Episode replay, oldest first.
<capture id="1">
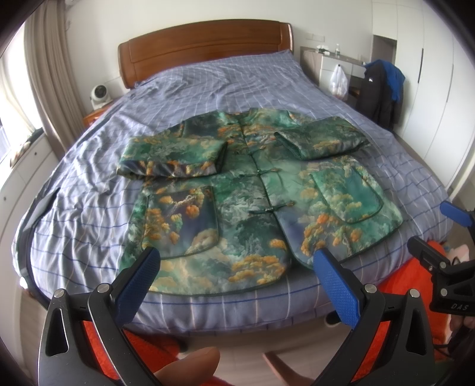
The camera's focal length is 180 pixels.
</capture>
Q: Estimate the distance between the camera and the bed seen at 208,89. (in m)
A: 1.003
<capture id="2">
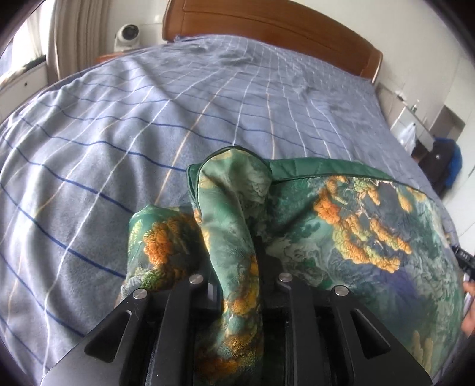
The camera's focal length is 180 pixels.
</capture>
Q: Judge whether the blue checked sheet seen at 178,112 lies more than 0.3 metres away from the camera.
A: No.
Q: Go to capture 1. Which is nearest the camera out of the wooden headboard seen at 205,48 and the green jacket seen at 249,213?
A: green jacket
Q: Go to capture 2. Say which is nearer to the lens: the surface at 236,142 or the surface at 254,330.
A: surface at 254,330
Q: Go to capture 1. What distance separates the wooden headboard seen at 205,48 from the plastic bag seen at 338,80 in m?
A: 1.402
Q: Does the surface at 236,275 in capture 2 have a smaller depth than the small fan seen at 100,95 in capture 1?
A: Yes.
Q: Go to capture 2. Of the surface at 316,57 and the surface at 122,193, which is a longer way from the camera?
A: surface at 316,57
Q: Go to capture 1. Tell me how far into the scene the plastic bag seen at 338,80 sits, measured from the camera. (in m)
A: 1.413
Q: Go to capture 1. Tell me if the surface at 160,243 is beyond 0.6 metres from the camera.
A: No.
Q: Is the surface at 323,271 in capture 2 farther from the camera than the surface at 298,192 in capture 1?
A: No.
